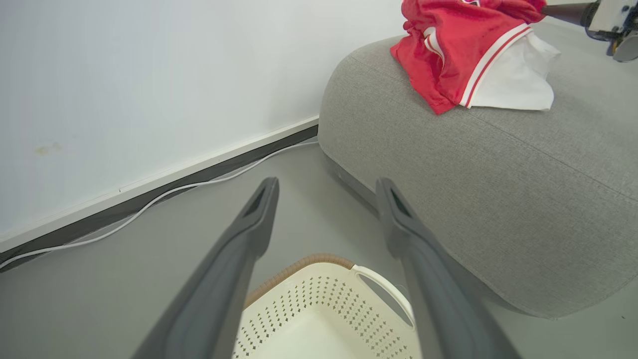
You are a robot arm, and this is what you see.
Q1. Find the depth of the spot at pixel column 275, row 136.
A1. Approximately 60.4 centimetres

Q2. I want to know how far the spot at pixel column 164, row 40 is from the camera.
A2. Approximately 35.2 centimetres

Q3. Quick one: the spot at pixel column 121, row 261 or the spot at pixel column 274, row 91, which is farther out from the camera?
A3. The spot at pixel column 274, row 91

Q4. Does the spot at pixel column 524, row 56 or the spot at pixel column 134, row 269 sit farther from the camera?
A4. The spot at pixel column 134, row 269

